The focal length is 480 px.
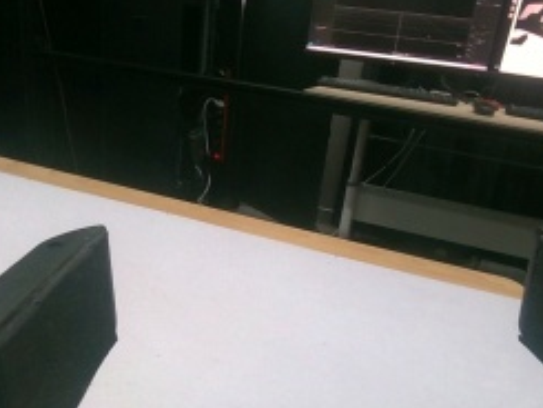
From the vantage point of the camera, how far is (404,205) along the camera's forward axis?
189.9 centimetres

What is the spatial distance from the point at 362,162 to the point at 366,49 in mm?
422

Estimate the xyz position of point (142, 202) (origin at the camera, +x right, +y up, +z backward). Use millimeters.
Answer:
(-175, 1, -654)

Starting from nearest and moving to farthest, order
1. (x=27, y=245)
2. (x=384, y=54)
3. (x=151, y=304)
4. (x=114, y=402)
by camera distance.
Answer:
(x=114, y=402)
(x=151, y=304)
(x=27, y=245)
(x=384, y=54)

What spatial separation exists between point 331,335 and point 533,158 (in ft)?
6.64

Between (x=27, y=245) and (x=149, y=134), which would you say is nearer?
(x=27, y=245)

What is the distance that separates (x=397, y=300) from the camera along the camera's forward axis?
438 millimetres

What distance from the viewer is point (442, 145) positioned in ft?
7.26

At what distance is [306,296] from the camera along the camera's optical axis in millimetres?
426

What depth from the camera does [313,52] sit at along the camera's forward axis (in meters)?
1.82

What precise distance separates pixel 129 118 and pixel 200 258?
1.39 meters

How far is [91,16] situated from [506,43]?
136.1cm

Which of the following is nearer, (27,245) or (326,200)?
(27,245)

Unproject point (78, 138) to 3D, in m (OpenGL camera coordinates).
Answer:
(-0.674, 0.228, -1.678)

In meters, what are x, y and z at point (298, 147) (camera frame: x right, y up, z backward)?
(0.128, 0.271, -2.338)

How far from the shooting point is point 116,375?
11.61 inches

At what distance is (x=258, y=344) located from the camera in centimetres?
34.7

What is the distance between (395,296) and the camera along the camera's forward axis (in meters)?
0.44

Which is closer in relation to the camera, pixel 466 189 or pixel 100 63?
pixel 100 63

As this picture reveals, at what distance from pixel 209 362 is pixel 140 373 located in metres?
0.05

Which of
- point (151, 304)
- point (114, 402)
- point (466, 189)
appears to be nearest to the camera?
point (114, 402)

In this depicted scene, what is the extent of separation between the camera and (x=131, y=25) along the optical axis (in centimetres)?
163.5

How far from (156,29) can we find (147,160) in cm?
47.0
